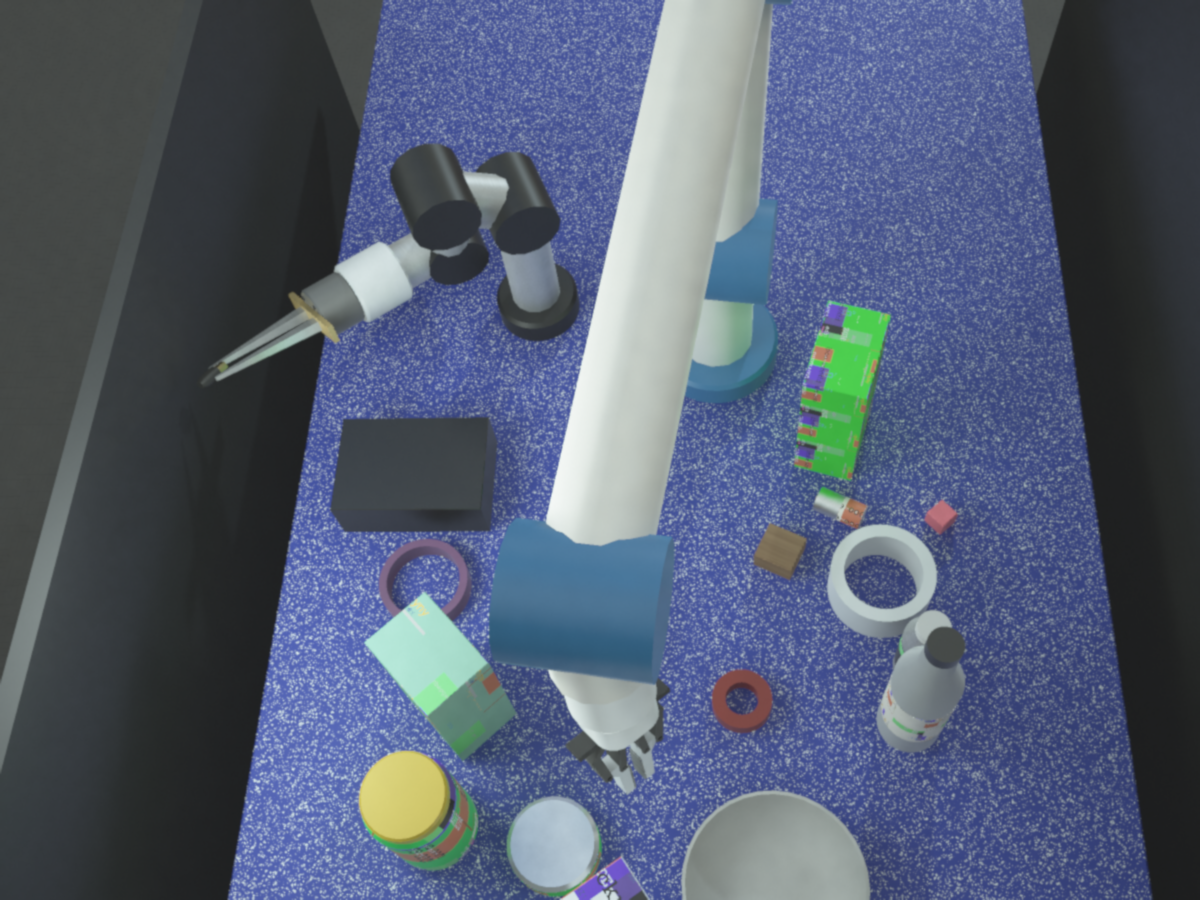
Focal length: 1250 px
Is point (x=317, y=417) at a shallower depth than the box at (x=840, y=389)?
Nope.

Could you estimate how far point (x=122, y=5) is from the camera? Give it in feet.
9.1

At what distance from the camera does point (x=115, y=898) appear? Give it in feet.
3.9

